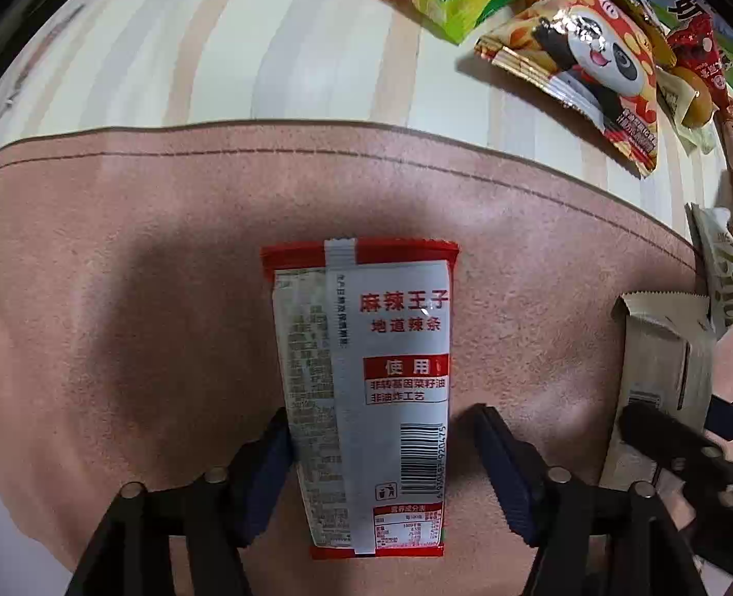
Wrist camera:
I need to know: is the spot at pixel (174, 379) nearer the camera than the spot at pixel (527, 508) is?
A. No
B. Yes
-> A
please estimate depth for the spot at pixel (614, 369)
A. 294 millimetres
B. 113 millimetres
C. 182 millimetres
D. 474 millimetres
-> B
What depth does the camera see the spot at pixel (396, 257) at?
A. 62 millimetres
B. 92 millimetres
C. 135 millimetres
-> B
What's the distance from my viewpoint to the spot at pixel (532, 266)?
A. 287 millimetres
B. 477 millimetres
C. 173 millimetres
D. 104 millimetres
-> D
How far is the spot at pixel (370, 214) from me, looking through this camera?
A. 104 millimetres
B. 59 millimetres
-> A
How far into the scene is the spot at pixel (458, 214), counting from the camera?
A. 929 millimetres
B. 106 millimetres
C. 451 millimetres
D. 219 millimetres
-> B
